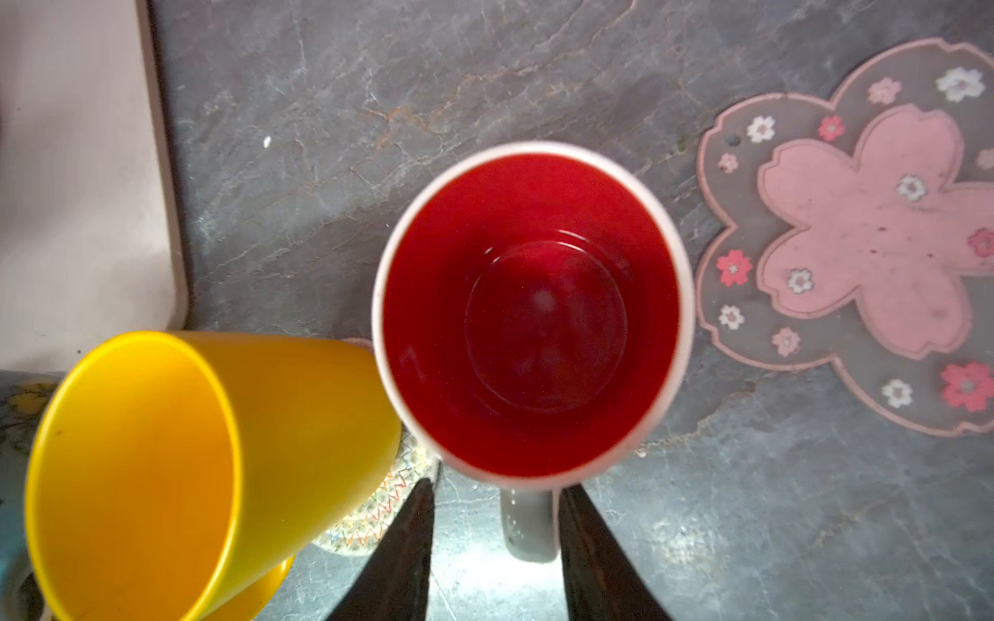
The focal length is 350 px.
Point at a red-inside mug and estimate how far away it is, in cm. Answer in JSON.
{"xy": [533, 296], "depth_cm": 17.0}
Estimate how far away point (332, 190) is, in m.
0.220
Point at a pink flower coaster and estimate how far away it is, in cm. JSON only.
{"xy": [847, 270], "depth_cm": 15.1}
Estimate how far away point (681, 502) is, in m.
0.157
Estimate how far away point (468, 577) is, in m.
0.174
